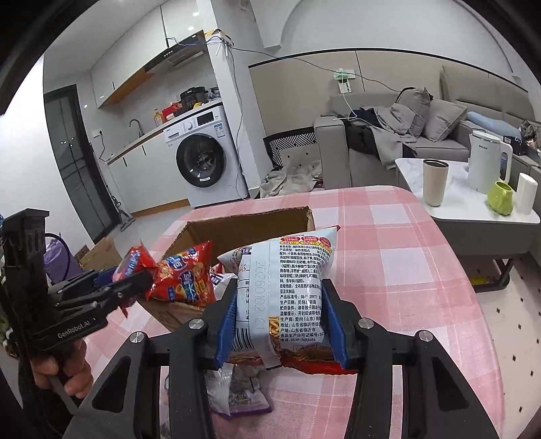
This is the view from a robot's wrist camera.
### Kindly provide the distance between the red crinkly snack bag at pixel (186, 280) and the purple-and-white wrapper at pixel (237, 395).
Roughly 13.4 centimeters

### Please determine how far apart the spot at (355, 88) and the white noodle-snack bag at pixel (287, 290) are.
Roughly 292.8 centimeters

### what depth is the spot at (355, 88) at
Roughly 207.8 centimeters

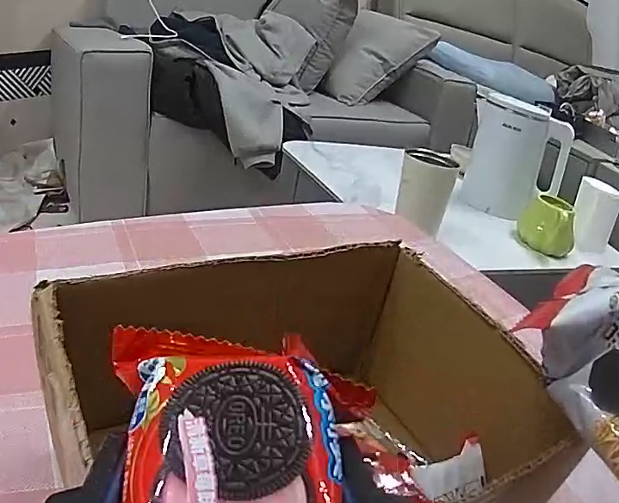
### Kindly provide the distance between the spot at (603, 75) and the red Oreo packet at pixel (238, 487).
Roughly 334.8 centimeters

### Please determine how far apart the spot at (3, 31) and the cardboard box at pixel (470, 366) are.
Roughly 271.7 centimeters

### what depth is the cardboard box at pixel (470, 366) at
Roughly 32.0 centimeters

